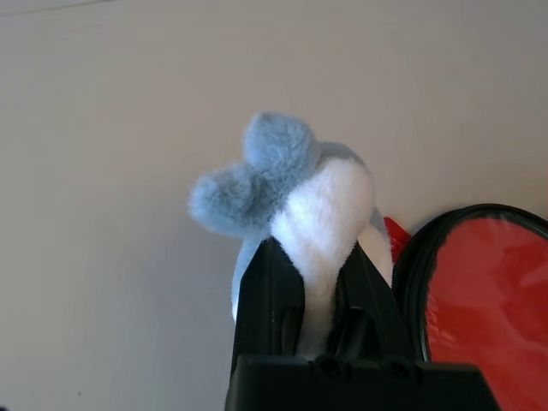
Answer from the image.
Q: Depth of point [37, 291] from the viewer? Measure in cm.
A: 17.6 centimetres
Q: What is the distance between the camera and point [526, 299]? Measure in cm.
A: 20.5 centimetres
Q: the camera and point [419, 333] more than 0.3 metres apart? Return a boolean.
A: false
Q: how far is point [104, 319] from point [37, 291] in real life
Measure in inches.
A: 1.5 inches
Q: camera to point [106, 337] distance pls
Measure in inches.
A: 6.7 inches
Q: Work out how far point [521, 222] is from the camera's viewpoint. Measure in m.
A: 0.225 metres
